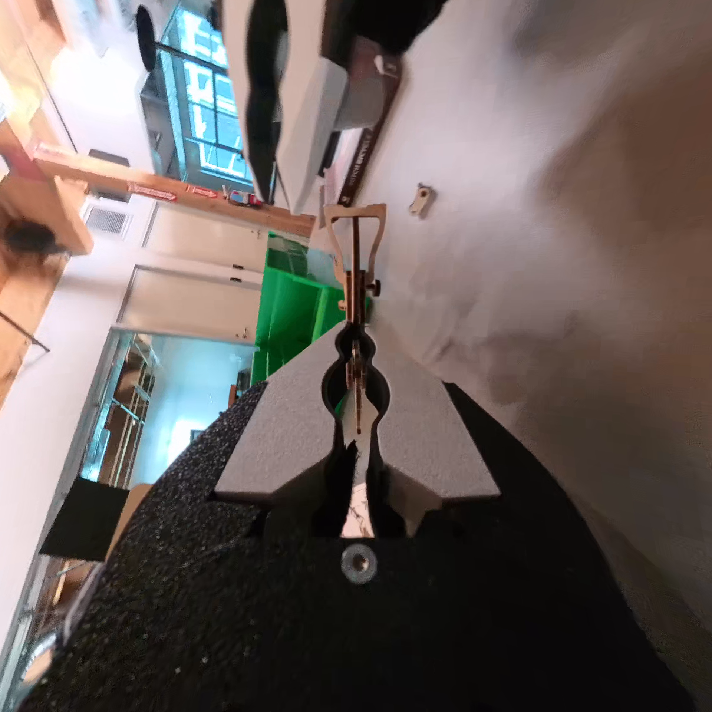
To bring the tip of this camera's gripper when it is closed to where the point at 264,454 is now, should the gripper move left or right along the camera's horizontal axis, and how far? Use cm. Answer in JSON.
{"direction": "left", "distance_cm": 2.2}

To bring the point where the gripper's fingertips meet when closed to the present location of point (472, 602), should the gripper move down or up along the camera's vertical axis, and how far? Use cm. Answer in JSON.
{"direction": "down", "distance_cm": 5.3}

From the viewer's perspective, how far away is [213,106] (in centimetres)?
464.9

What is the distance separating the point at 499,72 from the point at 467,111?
0.03 m

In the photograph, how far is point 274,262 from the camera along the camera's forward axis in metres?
0.29

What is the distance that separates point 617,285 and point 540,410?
0.05 metres

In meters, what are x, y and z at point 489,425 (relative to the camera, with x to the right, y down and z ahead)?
(0.036, 0.019, 0.081)

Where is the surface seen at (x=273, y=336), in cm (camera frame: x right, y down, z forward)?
(-15.6, -3.7, 56.6)

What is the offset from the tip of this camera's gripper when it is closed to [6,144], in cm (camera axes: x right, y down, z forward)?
(-308.4, -185.7, 248.6)

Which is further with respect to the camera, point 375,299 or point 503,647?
point 375,299

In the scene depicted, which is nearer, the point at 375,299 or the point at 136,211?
the point at 375,299

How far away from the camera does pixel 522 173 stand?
0.14 meters

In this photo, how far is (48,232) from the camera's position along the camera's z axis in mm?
3393

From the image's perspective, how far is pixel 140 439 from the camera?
3.34 meters

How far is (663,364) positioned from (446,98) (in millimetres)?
221

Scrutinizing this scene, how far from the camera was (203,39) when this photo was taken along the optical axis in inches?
189.69

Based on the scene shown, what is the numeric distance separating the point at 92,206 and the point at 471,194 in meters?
5.74

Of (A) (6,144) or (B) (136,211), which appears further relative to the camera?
(B) (136,211)

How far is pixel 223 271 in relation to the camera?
4.44m

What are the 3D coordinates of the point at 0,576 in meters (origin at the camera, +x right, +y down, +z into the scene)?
(-3.060, 1.897, 2.574)

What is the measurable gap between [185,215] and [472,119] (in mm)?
5615

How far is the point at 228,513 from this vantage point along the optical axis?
61 mm

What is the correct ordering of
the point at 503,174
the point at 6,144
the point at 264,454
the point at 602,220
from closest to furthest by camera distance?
1. the point at 264,454
2. the point at 602,220
3. the point at 503,174
4. the point at 6,144

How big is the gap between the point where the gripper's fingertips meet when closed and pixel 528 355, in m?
0.08

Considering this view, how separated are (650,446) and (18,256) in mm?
5354

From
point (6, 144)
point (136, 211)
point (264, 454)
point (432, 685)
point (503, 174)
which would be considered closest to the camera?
point (432, 685)

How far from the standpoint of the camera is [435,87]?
0.736ft
